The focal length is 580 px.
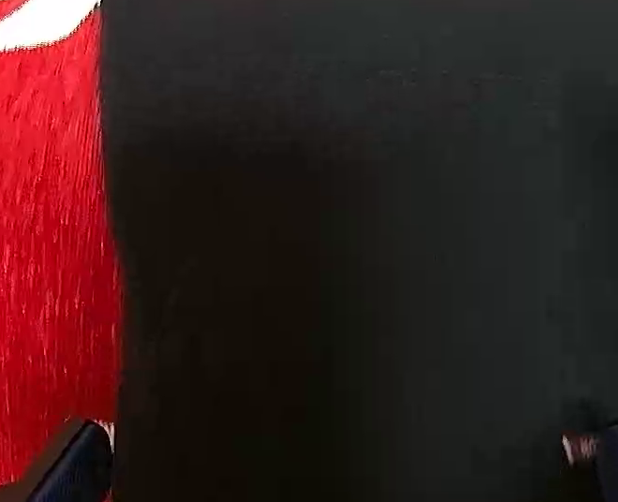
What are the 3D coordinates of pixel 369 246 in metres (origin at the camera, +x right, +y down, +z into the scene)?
(0.015, -0.001, 0.142)

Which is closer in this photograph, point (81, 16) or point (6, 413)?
point (6, 413)

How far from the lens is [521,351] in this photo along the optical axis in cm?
13.5

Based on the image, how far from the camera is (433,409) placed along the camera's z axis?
0.129m

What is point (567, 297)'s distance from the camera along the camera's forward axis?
0.141m

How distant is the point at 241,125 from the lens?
0.502ft

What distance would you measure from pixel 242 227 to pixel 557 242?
0.083 m

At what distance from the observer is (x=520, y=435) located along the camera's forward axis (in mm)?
128

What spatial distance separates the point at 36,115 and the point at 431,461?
17.1cm

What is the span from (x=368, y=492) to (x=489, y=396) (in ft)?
0.121

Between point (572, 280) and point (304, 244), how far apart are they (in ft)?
0.234

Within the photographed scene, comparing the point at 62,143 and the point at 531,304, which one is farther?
the point at 62,143

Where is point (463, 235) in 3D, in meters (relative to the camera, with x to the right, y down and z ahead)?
(0.039, -0.004, 0.145)

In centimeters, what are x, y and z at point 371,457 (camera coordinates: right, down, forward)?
(1.4, 4.6, 12.4)

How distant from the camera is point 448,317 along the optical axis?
137 millimetres

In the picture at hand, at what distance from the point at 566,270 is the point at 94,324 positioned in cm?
13.2

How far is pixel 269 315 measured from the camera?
136 millimetres

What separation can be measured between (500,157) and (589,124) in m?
0.033

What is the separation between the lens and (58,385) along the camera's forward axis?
0.152 metres

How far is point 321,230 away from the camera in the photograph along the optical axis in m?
0.144
